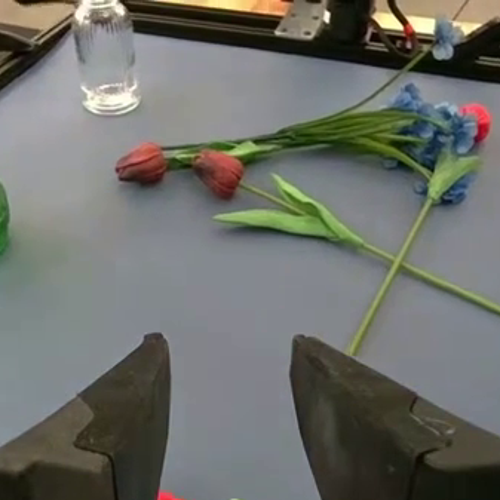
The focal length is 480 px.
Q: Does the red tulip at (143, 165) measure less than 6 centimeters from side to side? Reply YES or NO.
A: YES
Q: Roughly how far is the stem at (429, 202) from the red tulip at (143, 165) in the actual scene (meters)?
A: 0.245 meters
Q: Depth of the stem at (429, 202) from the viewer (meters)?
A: 0.400 meters
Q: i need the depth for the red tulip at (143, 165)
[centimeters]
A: 42.0 centimeters
